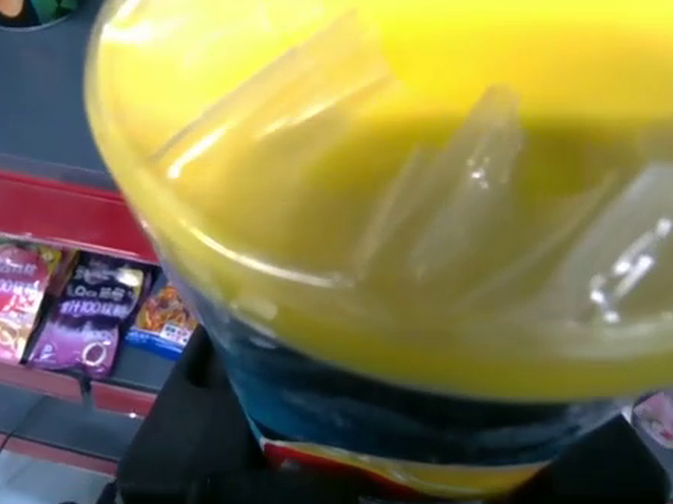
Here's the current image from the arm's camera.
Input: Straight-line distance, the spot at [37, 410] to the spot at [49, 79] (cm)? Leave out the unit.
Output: 86.7
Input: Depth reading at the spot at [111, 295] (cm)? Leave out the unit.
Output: 68.0
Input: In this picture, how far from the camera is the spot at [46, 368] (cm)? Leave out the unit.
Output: 63.4
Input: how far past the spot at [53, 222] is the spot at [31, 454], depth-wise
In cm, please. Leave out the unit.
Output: 66.5
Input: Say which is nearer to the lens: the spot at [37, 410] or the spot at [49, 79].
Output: spot at [49, 79]
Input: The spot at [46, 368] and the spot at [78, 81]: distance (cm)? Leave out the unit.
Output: 45.1
